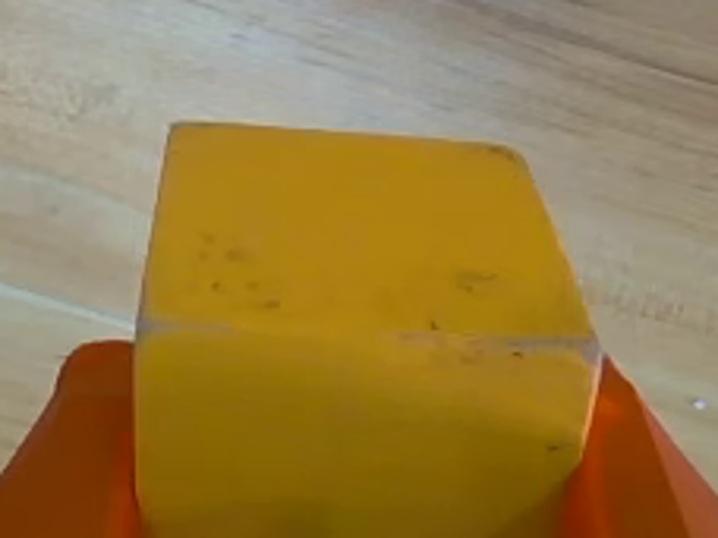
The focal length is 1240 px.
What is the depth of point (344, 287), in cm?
12.0
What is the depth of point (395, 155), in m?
0.141
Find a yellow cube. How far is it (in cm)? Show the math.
Location: (366, 357)
Opposite edges: (137, 379), (586, 411)
Size in the image = √((586 - 137)² + (411 - 379)²) = 450 px
Real size ≈ 4.3 cm
Depth = focal length · real size / size in the image = 1240 · 4.3 / 450 = 11.8 cm
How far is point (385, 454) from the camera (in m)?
0.120
